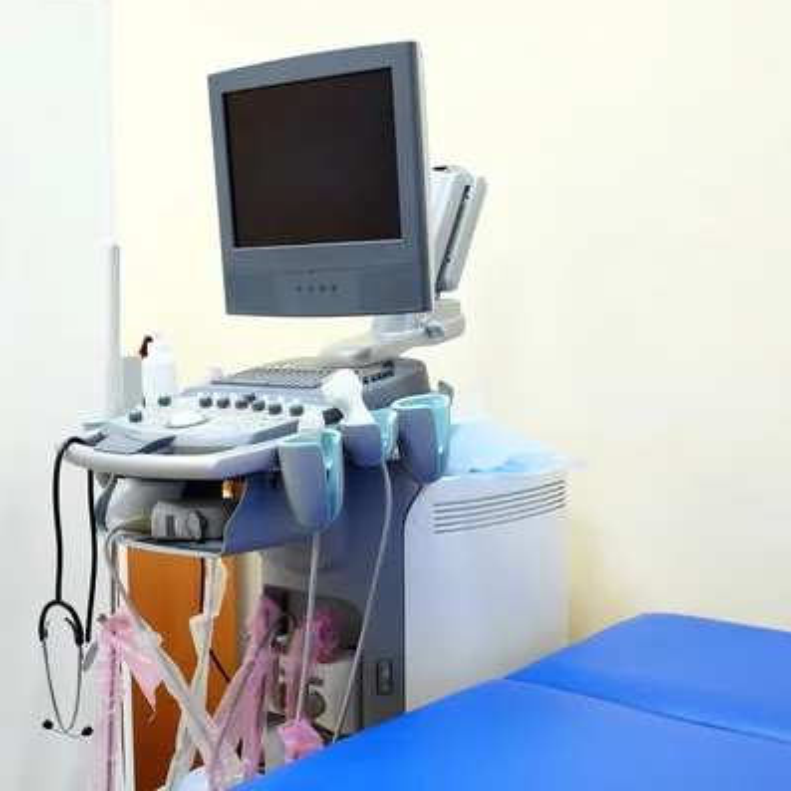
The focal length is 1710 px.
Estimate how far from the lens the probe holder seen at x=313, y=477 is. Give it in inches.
Around 87.9 in.

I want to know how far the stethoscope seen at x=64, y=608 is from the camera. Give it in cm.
Around 273.1 cm.

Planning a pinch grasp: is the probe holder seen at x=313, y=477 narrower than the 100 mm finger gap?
Yes.

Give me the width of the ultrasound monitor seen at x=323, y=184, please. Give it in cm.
Around 39.5 cm.

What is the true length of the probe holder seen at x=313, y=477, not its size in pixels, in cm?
Around 12.3 cm.

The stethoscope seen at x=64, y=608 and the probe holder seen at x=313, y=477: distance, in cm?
Around 69.1 cm.

